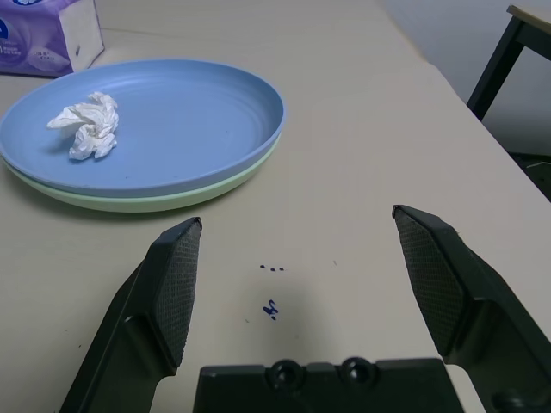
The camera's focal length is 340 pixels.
In this picture, how far from the camera is the green plate seen at (164, 199)? In millimeters, please. A rough figure will do. 193 millimetres
Out of pixel (162, 38) and pixel (167, 133), which one is the farther away? Pixel (162, 38)
From where this photo was taken, how far away is pixel (172, 299)? In millimeters, please. A rough figure will do. 94 millimetres
Which has the larger distance to the camera, pixel (485, 297) or pixel (201, 62)? Pixel (201, 62)
Range to pixel (342, 70)? In millimeters, please. A rough figure will do. 453 millimetres
What's the range from the camera to pixel (485, 280)? In millimeters, please. A rough figure will do. 81 millimetres
